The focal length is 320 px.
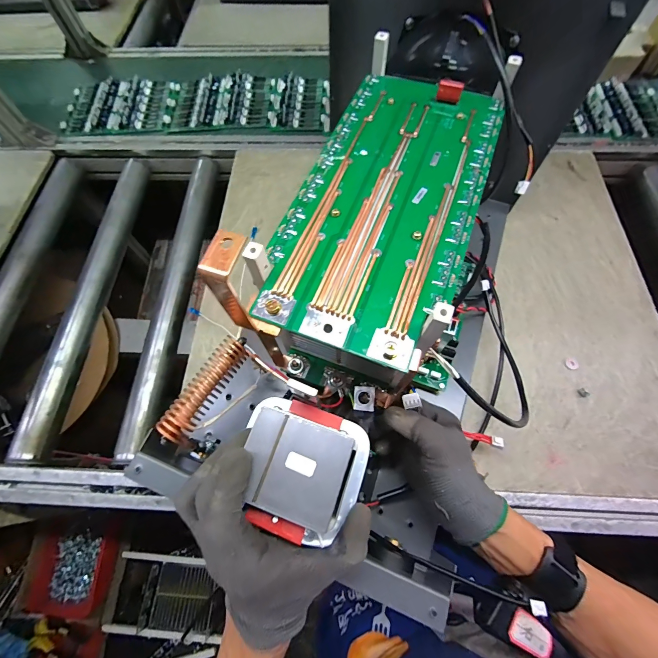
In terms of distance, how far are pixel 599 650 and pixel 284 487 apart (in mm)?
295

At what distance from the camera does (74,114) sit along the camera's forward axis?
2.314 ft

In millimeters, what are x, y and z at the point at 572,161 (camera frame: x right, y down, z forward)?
(467, -322, 610)

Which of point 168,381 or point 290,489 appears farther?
point 168,381

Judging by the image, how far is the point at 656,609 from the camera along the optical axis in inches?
10.07

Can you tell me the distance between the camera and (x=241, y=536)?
20.1 cm

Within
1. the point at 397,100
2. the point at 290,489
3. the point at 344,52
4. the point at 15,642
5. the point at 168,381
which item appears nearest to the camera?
the point at 290,489

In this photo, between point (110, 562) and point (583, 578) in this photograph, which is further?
point (110, 562)

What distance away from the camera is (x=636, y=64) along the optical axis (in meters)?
0.676

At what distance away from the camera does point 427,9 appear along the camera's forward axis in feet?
1.196

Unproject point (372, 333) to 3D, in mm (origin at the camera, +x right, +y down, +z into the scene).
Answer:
(28, 3, 209)

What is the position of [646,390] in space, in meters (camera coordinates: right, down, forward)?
(0.437, 0.084, 0.437)

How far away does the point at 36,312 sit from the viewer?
0.702 metres

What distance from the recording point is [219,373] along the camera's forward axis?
0.329 meters

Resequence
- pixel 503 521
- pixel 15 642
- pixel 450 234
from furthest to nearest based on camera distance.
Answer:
1. pixel 15 642
2. pixel 503 521
3. pixel 450 234

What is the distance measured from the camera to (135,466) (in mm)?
314

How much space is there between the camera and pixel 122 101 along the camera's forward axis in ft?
2.310

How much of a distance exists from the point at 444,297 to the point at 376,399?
0.469 feet

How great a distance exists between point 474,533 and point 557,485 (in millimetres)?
186

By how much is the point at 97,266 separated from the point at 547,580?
29.54 inches

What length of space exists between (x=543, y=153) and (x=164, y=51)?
0.937 meters

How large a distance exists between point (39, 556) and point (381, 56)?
3.421 ft

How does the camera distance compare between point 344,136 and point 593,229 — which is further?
point 593,229
